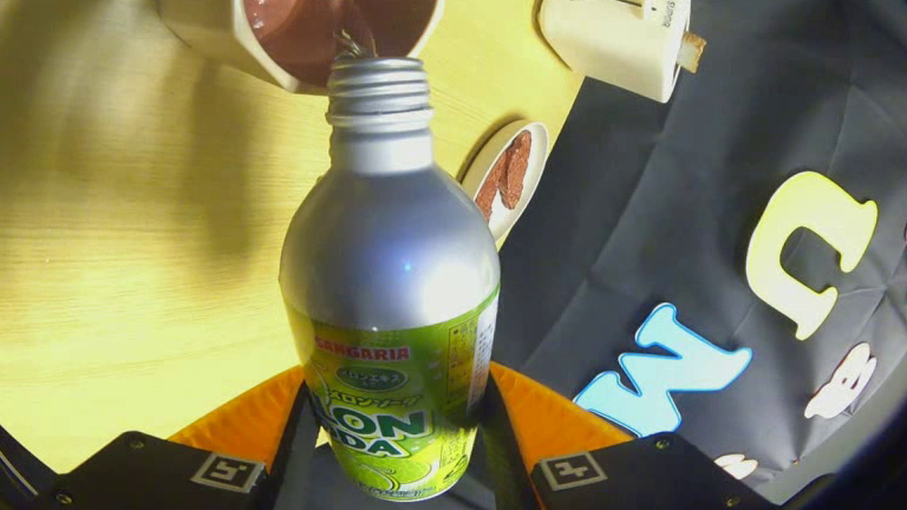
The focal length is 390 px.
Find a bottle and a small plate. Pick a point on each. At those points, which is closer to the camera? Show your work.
Bottle: pixel (387, 254), depth ~ 8.6 cm
Small plate: pixel (503, 215), depth ~ 55.6 cm
Depths: 8.6 < 55.6
Answer: bottle
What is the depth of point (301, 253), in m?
0.093
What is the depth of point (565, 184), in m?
0.703
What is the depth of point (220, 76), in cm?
19.8
